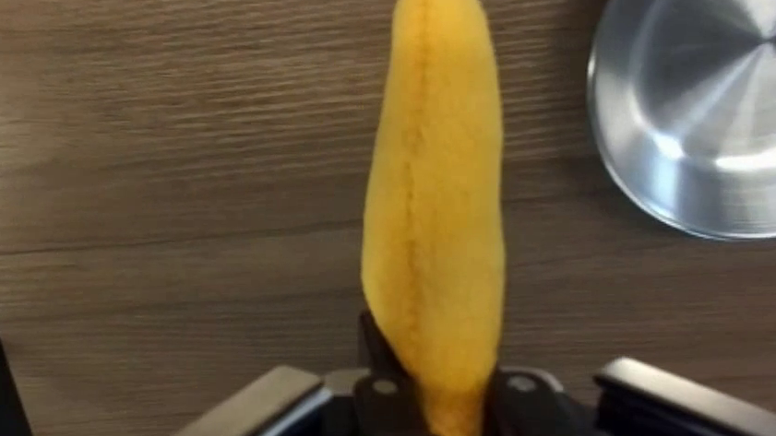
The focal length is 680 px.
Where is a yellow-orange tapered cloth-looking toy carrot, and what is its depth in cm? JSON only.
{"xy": [438, 177], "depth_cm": 13.2}
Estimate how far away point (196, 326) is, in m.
0.323
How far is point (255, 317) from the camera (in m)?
0.318
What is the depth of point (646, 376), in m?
0.126
